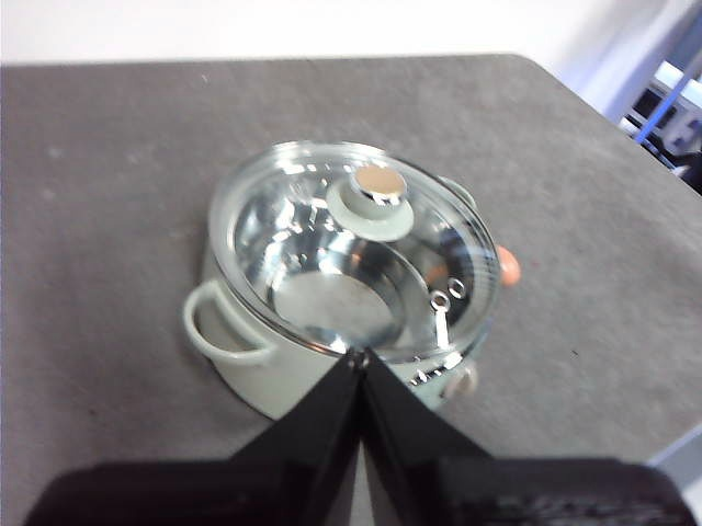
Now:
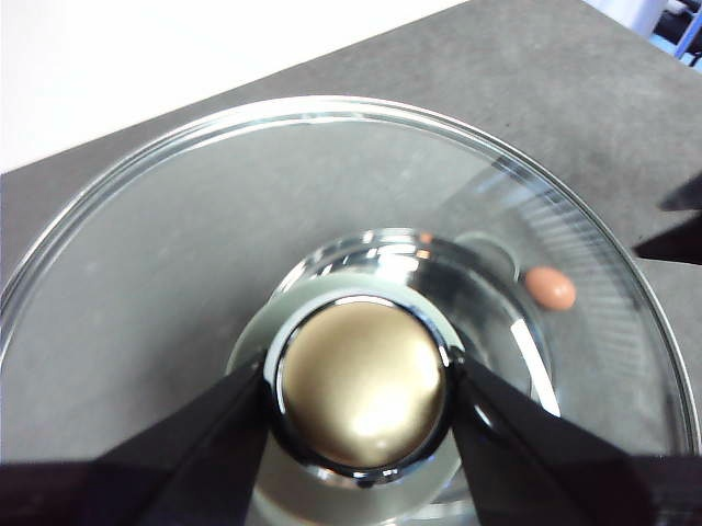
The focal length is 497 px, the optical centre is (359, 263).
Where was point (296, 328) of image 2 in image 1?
moved
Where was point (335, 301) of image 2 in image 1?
moved
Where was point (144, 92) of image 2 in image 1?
[155, 30]
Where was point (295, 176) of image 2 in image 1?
[280, 134]
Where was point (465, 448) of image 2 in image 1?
on the gripper
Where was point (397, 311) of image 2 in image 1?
moved
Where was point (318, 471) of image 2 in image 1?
moved
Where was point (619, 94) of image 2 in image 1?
[576, 148]
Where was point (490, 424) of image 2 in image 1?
on the gripper
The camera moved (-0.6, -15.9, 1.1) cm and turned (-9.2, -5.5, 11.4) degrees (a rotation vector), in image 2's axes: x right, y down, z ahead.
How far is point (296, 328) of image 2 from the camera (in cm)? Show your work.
Match in image 1: it moved, so can't triangulate
Estimated depth ~ 11.2 cm
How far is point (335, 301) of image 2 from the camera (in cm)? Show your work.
Match in image 1: it moved, so can't triangulate
Estimated depth ~ 11.4 cm
